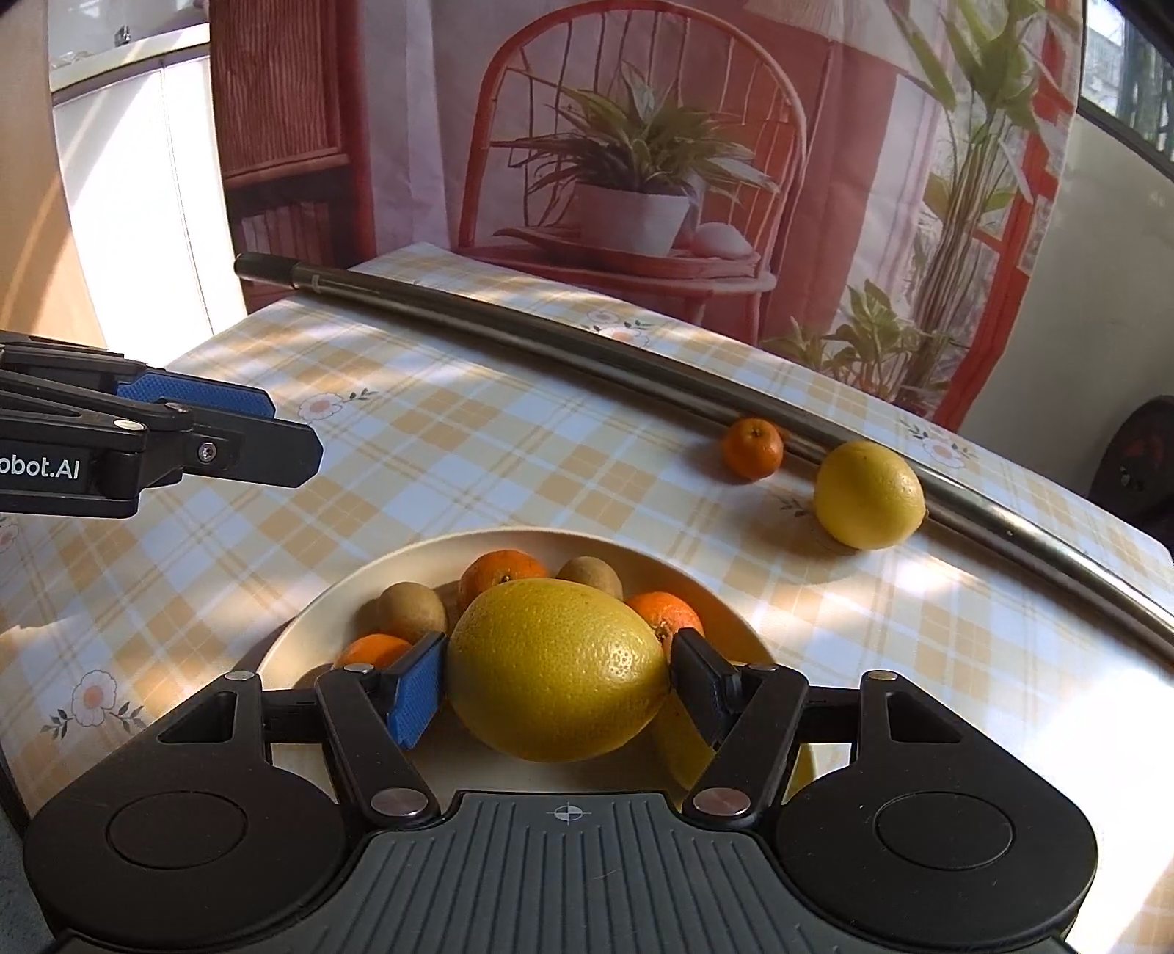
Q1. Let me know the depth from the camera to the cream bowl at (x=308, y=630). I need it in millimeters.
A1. Roughly 186 millimeters.

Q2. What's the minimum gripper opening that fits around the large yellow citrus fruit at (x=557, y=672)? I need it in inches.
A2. About 2.1 inches across.

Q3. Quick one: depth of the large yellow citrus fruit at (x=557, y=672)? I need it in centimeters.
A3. Around 11.4 centimeters.

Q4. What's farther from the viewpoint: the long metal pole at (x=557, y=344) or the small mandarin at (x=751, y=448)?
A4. The long metal pole, it's more distant.

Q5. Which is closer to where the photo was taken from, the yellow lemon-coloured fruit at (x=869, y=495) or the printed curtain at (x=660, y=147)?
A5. the yellow lemon-coloured fruit

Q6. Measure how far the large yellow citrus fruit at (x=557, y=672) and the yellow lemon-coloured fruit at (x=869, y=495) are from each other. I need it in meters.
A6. They're about 0.196 meters apart.

